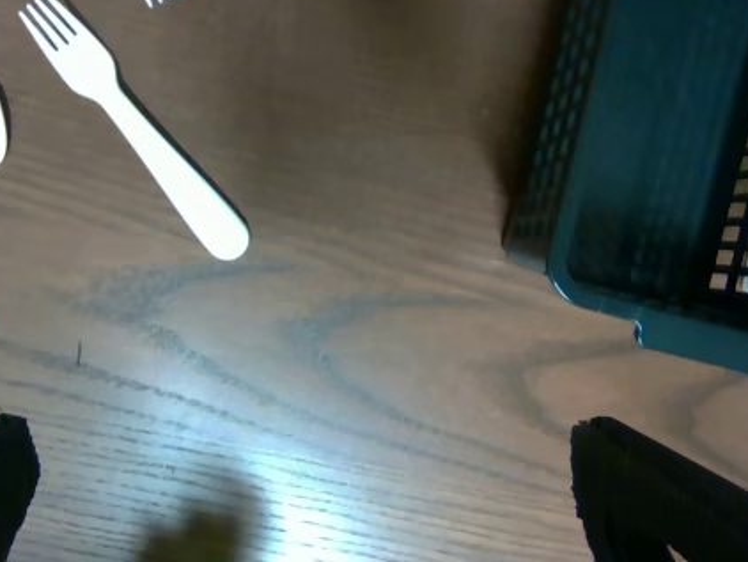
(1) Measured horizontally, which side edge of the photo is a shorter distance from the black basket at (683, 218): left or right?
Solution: right
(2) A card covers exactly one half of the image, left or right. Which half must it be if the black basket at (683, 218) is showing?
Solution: left
